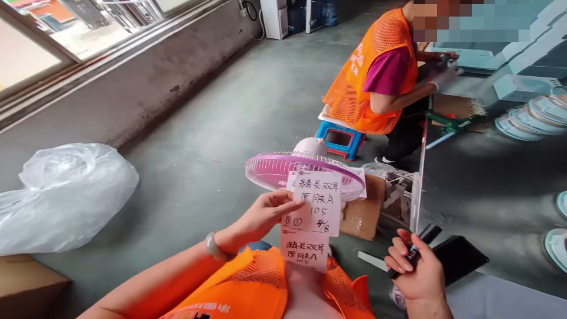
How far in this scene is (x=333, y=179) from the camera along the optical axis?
323 millimetres

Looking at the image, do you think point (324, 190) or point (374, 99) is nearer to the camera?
point (324, 190)

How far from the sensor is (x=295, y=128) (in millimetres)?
1730

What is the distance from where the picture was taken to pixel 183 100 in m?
2.190

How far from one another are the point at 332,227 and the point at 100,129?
2.395 m

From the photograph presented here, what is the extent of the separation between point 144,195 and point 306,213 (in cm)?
165.8

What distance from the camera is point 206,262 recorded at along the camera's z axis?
27.9 cm

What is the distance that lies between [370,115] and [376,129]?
0.522 feet

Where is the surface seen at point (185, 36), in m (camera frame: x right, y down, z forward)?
(-1.012, -1.695, 1.832)

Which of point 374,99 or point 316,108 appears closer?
point 374,99

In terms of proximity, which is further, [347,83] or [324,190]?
[347,83]

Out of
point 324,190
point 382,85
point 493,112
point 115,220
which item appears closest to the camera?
point 324,190

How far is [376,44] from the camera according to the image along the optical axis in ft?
1.840

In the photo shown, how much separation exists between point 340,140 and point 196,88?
195.0 centimetres

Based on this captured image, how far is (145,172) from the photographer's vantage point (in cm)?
171.0

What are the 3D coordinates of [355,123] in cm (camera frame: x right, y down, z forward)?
(38.6, -25.6, 97.2)

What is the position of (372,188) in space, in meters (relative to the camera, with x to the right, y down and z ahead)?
(0.414, 0.174, 0.876)

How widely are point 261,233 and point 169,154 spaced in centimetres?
189.4

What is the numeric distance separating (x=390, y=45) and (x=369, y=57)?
0.070 metres

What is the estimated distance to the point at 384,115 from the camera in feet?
2.930

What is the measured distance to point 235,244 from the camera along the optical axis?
28.5 centimetres

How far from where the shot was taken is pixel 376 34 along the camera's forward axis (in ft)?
1.869

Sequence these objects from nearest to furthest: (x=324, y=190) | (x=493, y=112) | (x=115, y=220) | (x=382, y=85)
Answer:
(x=324, y=190)
(x=382, y=85)
(x=493, y=112)
(x=115, y=220)
